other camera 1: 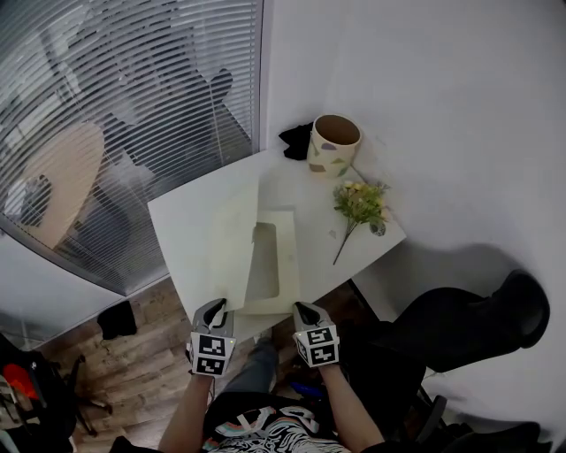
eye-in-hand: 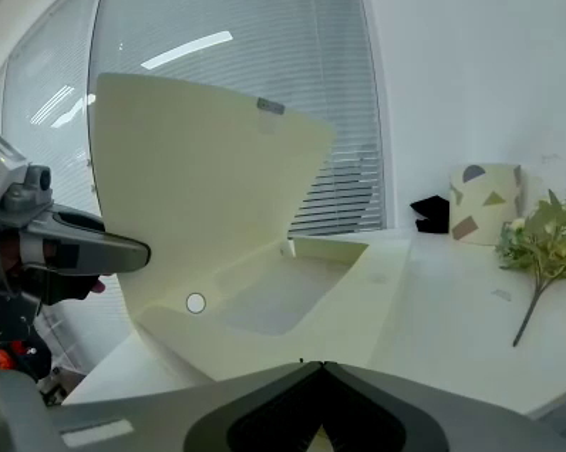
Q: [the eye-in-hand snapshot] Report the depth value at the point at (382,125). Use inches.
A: 22.3
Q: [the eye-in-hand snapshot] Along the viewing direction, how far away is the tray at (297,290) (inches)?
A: 12.6
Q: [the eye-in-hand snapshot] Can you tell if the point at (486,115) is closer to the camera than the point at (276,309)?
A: no
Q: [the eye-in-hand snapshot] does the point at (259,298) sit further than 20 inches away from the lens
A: no
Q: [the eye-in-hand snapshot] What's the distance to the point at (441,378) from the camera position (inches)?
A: 4.6
